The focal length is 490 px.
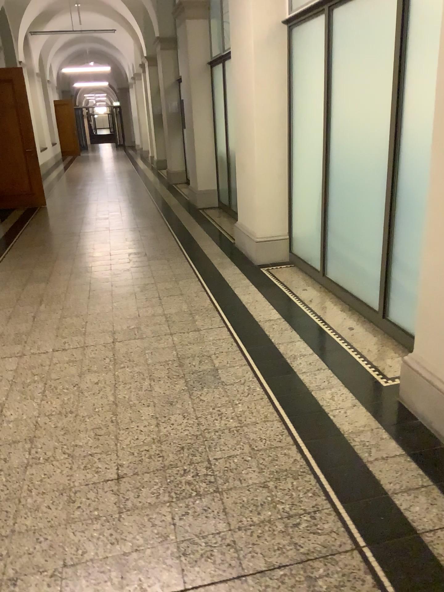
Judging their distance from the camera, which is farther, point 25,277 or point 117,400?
point 25,277

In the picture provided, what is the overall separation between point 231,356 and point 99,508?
1.38 m

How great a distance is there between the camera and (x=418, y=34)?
2.61m

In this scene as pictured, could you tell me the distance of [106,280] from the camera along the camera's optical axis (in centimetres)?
468

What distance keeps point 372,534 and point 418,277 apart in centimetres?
118

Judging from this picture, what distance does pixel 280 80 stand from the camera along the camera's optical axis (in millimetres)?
4418

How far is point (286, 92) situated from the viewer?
4.60m

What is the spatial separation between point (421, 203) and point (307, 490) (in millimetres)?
1571

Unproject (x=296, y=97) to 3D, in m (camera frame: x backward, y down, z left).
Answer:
(-4.63, -1.85, -0.69)

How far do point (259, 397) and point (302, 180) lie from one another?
2.68 metres

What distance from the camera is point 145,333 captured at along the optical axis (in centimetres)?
353

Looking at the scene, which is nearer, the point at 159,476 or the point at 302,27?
the point at 159,476

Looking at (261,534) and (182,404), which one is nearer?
(261,534)

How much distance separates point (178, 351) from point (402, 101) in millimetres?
2044

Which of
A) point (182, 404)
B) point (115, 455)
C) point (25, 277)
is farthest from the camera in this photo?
point (25, 277)

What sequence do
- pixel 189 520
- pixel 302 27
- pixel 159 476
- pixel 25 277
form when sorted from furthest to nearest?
1. pixel 25 277
2. pixel 302 27
3. pixel 159 476
4. pixel 189 520

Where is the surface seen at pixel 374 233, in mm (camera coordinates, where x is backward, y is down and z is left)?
(-3301, -407, -1018)

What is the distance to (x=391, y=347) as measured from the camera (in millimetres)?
3090

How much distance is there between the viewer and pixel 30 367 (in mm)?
3137

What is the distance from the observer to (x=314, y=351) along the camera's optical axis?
10.3 ft

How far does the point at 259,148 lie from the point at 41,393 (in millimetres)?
3065

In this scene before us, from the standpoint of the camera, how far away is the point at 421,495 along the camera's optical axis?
1927 millimetres

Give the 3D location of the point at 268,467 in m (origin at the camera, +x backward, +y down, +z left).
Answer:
(-2.14, 0.75, -0.20)
